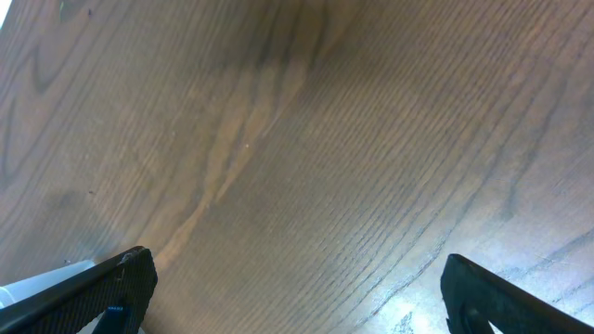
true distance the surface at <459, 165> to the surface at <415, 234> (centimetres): 6
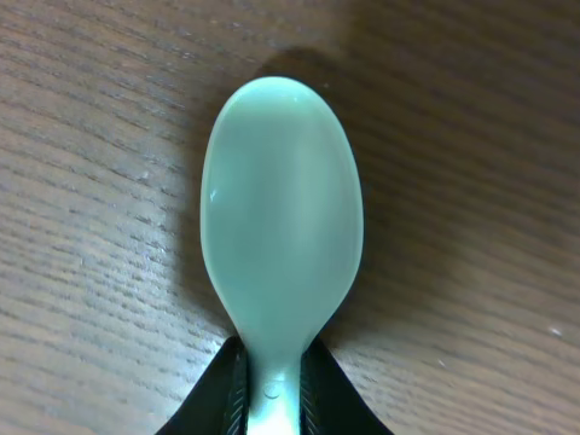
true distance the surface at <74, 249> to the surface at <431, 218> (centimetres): 8
